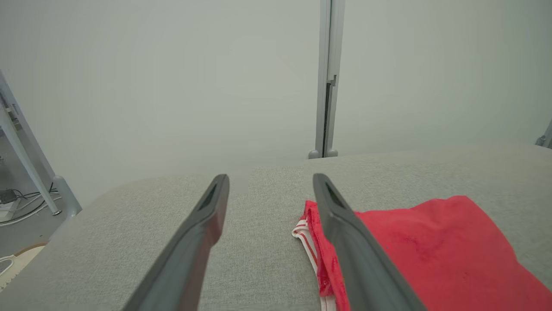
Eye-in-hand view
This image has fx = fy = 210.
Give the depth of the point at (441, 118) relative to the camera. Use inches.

~32.0 inches

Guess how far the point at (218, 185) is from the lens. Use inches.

~3.7 inches

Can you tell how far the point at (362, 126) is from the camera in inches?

~31.4 inches

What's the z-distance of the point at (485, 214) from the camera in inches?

~9.0 inches

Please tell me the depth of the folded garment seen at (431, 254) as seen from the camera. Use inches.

~7.6 inches

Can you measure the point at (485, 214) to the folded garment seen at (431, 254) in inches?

~3.9 inches

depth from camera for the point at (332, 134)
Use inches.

~31.6 inches

